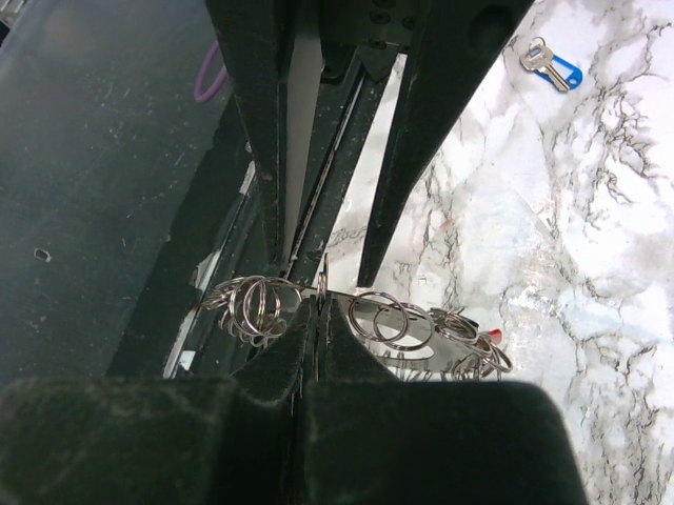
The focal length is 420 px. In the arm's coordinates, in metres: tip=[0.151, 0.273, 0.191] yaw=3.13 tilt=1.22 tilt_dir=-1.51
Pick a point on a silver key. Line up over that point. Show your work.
Silver key: pixel (537, 58)
Going straight down, the gripper lands at: (380, 356)
Gap right in the picture ≈ 0.151 m
Gap up in the picture ≈ 0.250 m
Picture right, in the arm's axes = (cos(yaw), sin(yaw)) = (cos(3.13), sin(3.13)) = (-1.000, 0.012)
Picture up, in the arm's axes = (-sin(yaw), cos(yaw)) = (-0.012, -1.000)
Move = gap right × picture right + gap up × picture up = 0.151 × (-1.000, 0.012) + 0.250 × (-0.012, -1.000) = (-0.154, -0.248) m
Target = tip + move = (0.151, 0.273) + (-0.154, -0.248) = (-0.003, 0.025) m
Length of the move = √((-0.154)² + (-0.248)²) = 0.292 m
Lined up before the move (within 0.02 m)? 0.292 ≥ 0.02, so no
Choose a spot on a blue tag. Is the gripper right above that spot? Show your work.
Blue tag: pixel (574, 79)
Going straight down, the gripper lands at: (380, 356)
Gap right in the picture ≈ 0.176 m
Gap up in the picture ≈ 0.222 m
Picture right, in the arm's axes = (cos(yaw), sin(yaw)) = (cos(3.13), sin(3.13)) = (-1.000, 0.012)
Picture up, in the arm's axes = (-sin(yaw), cos(yaw)) = (-0.012, -1.000)
Move = gap right × picture right + gap up × picture up = 0.176 × (-1.000, 0.012) + 0.222 × (-0.012, -1.000) = (-0.179, -0.220) m
Target = tip + move = (0.151, 0.273) + (-0.179, -0.220) = (-0.028, 0.053) m
Length of the move = √((-0.179)² + (-0.220)²) = 0.284 m
Lined up (within 0.02 m)? 0.284 ≥ 0.02, so no
